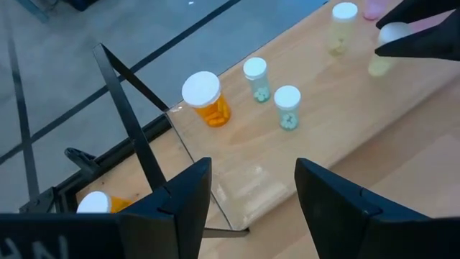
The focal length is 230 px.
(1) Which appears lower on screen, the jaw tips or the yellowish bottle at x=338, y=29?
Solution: the jaw tips
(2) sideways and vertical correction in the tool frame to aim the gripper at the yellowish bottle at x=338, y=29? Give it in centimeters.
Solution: right 11.7 cm; up 7.7 cm
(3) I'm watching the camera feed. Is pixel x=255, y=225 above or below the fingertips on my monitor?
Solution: below
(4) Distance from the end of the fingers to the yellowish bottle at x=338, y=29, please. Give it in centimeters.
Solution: about 25.0 cm
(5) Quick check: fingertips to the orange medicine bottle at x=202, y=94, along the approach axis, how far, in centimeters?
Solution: about 16.1 cm
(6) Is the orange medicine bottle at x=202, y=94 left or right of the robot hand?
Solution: left
